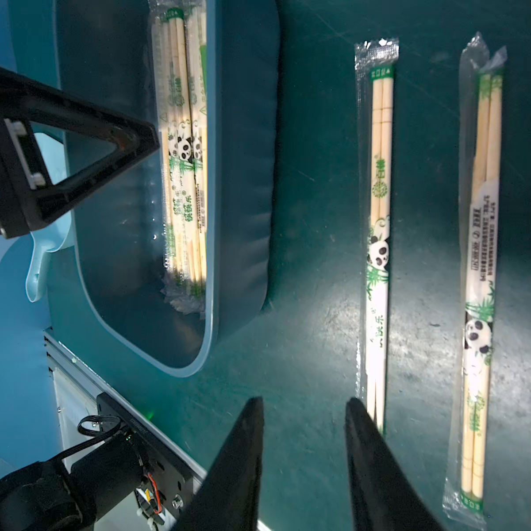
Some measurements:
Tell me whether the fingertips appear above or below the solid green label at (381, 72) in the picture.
below
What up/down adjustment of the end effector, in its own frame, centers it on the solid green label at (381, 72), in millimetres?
up 98 mm
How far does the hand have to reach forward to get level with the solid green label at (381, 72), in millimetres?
roughly 112 mm
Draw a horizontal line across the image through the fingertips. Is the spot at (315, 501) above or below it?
below
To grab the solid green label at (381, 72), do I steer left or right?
right
